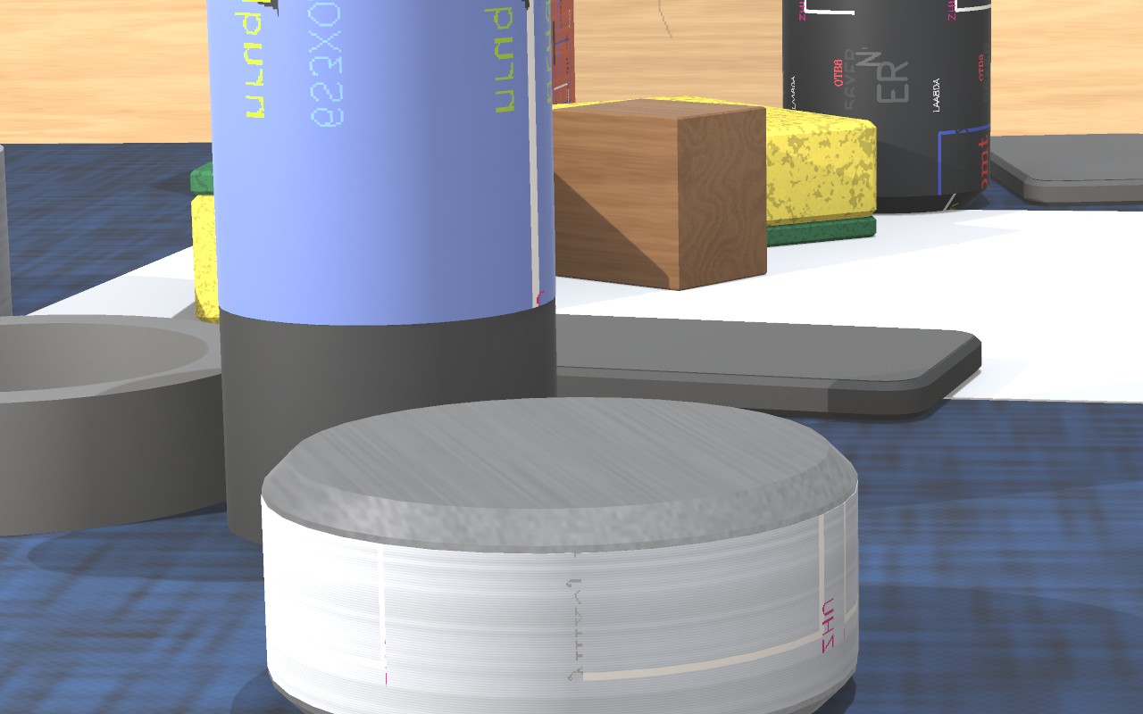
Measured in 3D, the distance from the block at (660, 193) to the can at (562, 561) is 41cm.
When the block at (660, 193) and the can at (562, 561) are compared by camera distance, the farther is the block.
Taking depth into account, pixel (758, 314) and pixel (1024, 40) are 49cm apart.
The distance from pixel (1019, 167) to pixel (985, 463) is 43cm.
